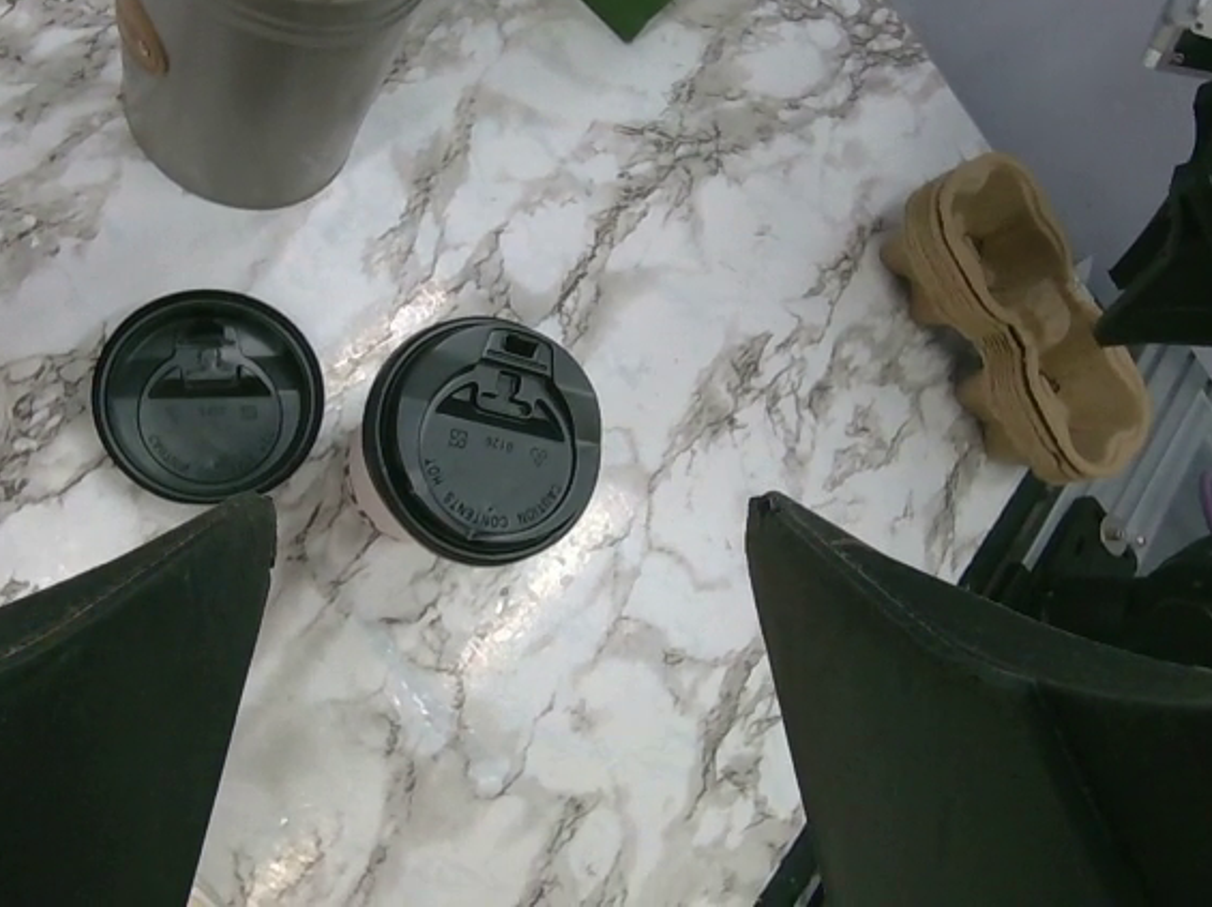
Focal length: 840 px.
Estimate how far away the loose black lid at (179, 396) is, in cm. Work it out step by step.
Physical size ~ 9.1 cm
Opposite edges: (93, 396), (322, 396)
Apparent size = 322 - 93 = 229 px
Distance from the camera = focal length * physical size / apparent size = 840 * 9.1 / 229 = 33.4 cm
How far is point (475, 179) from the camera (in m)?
0.449
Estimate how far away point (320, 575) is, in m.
0.375
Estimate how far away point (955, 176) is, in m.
0.515
